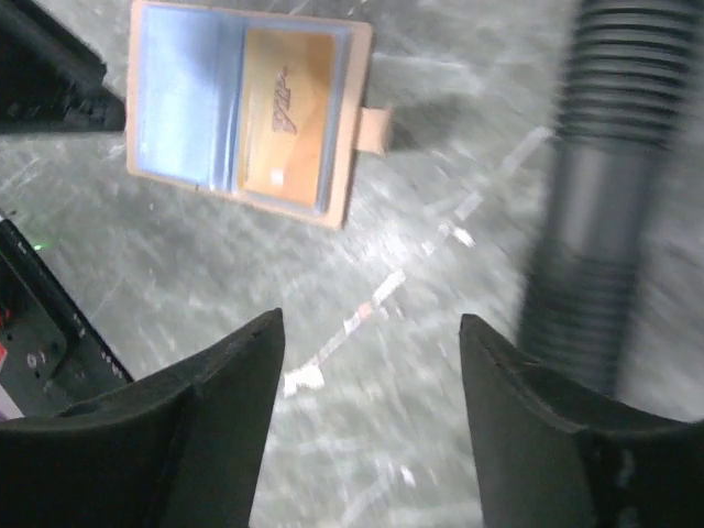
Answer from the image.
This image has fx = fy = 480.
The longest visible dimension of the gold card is 8.7cm.
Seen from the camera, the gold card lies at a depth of 24.9cm.
